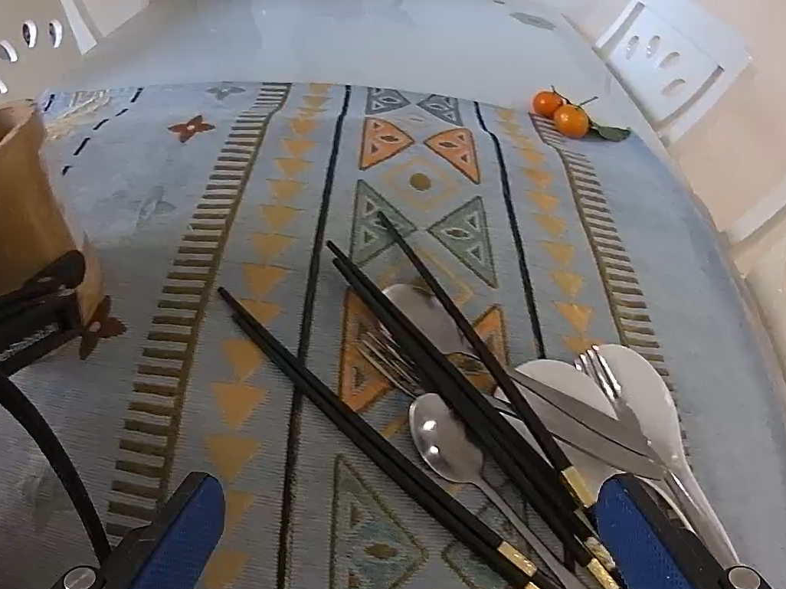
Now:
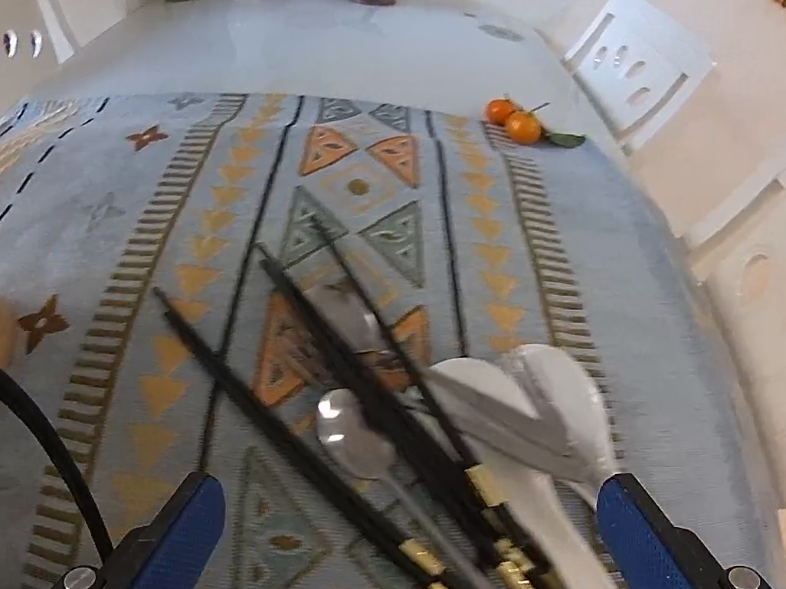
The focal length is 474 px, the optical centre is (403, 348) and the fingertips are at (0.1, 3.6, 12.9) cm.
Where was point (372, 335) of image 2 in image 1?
[453, 336]
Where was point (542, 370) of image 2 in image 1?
[617, 370]
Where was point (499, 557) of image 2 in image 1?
[588, 555]
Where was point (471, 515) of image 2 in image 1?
[563, 516]
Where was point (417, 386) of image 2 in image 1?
[501, 388]
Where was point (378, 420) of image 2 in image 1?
[467, 422]
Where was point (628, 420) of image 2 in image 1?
[691, 417]
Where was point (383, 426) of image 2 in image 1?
[472, 428]
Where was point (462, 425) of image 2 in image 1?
[548, 427]
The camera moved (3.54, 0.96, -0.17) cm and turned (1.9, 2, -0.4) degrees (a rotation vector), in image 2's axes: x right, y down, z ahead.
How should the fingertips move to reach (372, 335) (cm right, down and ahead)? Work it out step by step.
In image 1: (453, 336)
Lens distortion: small
With the camera's turn undone = (453, 336) rotated by (-1.9, -2, 0.4) degrees = (436, 352)
Parallax in x = 436 - 372 = 64 px
Pixels from centre = 436 - 403 = 33 px
Depth = (focal length · move right - pixels from centre · move ahead) / parallax = (474 · 3.54 - 33 · (-0.17)) / 64 = (1677.96 - (-5.61)) / 64 = 1683.57 / 64 = 26.3 cm
Right of the camera = (x - centre x) · depth / focal length = (372 - 403) · 26.3 / 474 = -1.7 cm
Down from the camera = (y - centre y) · depth / focal length = (335 - 348) · 26.3 / 474 = -0.7 cm
From the fingertips = (right, down, depth) - fingertips = (-1.7, -0.7, 26.3) - (0.1, 3.6, 12.9) = (-1.8, -4.3, 13.4) cm
Would the fingertips close on that exact spot? no
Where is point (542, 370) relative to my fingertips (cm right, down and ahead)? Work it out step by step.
In image 1: (617, 370)
Lens distortion: too large to triangulate
Depth ≈ 25.3 cm
Right of the camera ≈ 7.7 cm
Down from the camera ≈ 1.2 cm
From the fingertips = (right, down, depth) - fingertips = (7.7, 1.2, 25.3) - (0.1, 3.6, 12.9) = (7.6, -2.4, 12.4) cm
Would the fingertips close on that exact spot? no
